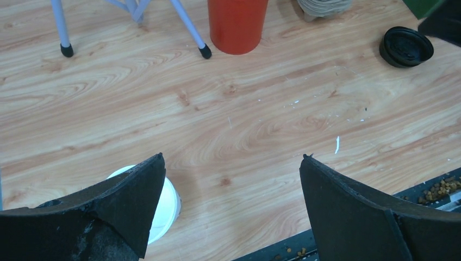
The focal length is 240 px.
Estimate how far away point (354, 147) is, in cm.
41.9
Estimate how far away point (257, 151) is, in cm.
41.1
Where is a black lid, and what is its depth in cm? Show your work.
Position in the image: (405, 46)
Endpoints: (382, 40), (430, 57)
Apparent size = sqrt((430 - 382)^2 + (57 - 40)^2) = 51 px
Actual size ≈ 9.6 cm
Depth = focal length * actual size / apparent size = 240 * 9.6 / 51 = 45.2 cm
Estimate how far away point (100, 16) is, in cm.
48.6
